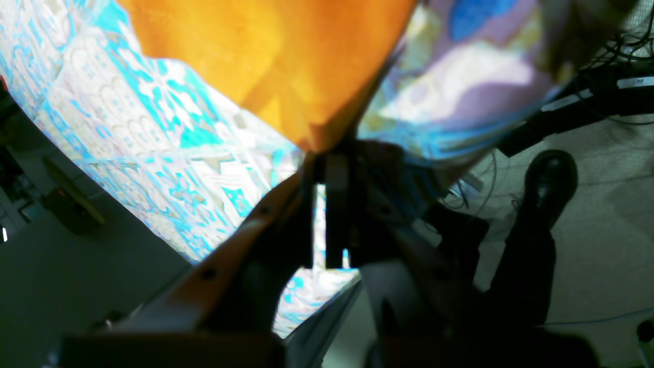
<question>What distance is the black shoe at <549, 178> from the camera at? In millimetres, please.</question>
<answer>Approximately 722 mm.</answer>
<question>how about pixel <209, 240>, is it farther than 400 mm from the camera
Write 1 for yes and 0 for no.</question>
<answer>0</answer>
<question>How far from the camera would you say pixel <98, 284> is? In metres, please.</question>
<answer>Estimated at 1.933 m.</answer>
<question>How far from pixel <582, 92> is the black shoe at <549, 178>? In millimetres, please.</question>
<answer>Estimated: 227 mm.</answer>
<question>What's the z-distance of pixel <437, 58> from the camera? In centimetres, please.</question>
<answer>Depth: 7.2 cm.</answer>
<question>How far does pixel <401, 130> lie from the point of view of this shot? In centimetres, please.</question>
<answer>Roughly 9.0 cm from the viewpoint.</answer>
